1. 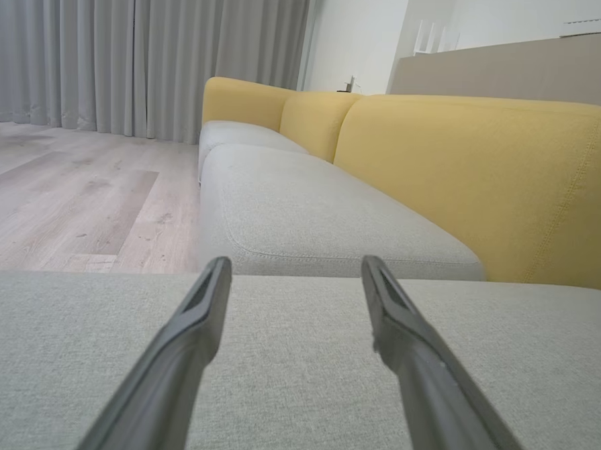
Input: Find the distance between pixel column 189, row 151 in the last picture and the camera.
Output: 2.97m
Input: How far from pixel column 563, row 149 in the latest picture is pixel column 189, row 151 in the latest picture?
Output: 2.84m
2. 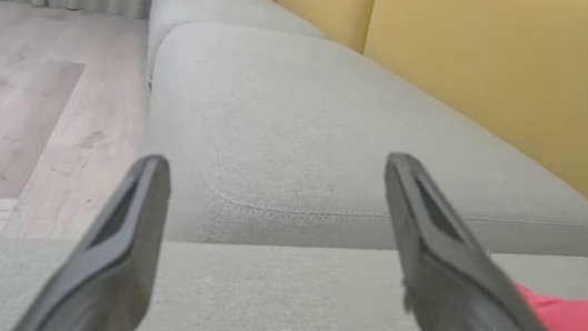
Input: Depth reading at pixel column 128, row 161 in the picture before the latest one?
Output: 2.25m
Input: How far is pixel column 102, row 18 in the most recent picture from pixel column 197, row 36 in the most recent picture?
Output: 2.21m
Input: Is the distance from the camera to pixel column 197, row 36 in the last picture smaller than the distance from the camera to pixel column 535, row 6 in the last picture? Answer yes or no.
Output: no
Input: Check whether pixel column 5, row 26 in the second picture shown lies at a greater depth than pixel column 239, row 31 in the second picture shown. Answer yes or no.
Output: yes
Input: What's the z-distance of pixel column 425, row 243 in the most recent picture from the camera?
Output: 0.08m
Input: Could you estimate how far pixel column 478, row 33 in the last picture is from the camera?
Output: 1.09m
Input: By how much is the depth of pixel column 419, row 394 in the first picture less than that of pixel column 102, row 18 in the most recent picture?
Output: 3.13m
